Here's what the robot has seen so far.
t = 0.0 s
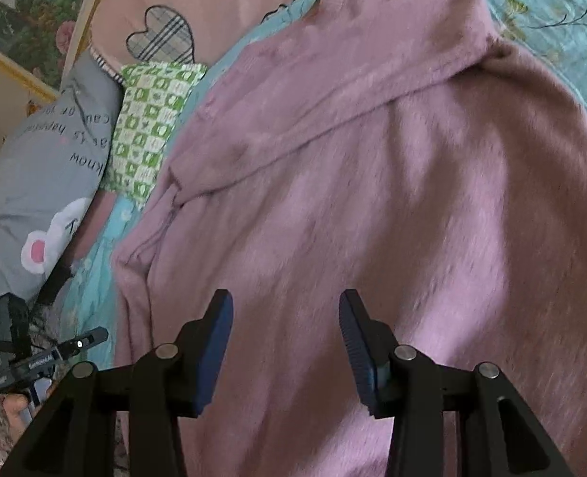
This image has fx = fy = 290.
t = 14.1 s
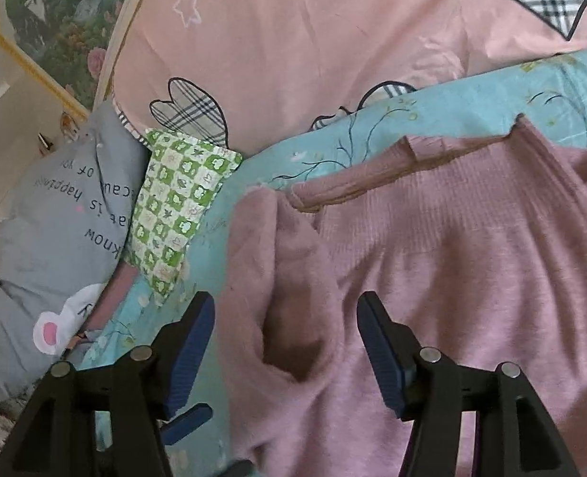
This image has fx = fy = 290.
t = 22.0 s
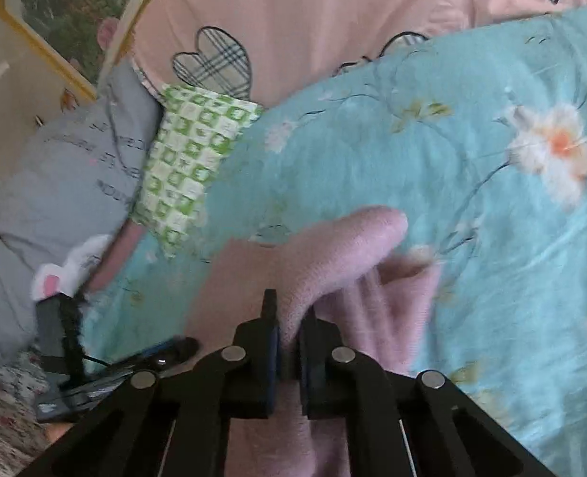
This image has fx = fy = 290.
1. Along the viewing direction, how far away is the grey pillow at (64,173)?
Depth: 489 millimetres.
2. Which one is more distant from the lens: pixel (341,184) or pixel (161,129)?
The more distant is pixel (161,129).
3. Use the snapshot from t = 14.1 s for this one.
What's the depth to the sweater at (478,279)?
Maybe 152 millimetres.
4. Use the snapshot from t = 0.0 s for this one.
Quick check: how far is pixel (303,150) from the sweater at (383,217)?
I get 115 millimetres.
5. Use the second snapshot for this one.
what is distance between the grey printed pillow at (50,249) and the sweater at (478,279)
roughly 729 millimetres
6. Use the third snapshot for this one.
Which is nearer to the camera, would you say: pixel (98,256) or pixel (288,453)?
The closer one is pixel (288,453).
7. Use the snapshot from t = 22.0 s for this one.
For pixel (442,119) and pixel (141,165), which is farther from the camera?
Farther: pixel (141,165)
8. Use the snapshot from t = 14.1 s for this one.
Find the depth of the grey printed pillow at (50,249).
Depth: 483 millimetres.
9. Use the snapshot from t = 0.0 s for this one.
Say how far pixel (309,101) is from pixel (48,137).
Looks like 695 millimetres.
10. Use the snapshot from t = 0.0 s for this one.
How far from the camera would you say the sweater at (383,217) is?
I'd say 174 millimetres.
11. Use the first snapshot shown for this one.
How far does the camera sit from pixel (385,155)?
Approximately 191 millimetres.
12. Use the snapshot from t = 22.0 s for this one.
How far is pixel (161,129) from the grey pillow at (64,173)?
It comes to 252 millimetres.
